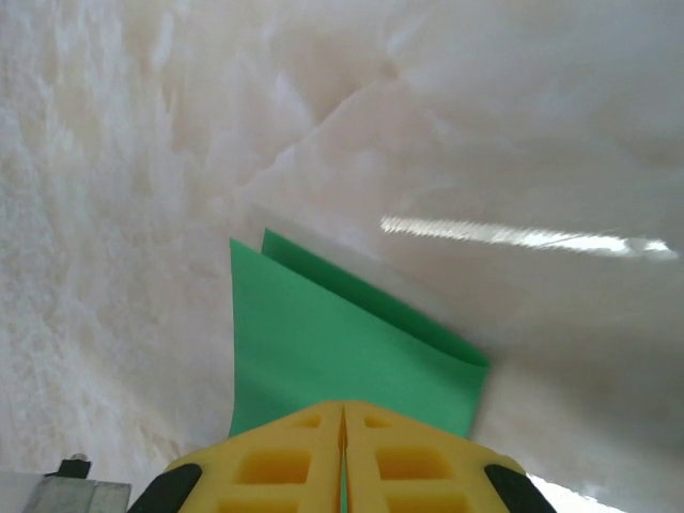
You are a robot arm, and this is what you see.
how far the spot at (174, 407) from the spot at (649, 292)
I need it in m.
0.210m
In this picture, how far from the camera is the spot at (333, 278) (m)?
0.135m
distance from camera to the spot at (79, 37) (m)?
0.237m
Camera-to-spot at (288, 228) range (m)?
0.146m
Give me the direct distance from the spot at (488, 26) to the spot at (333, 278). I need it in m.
0.080m
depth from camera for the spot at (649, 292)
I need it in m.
0.083m
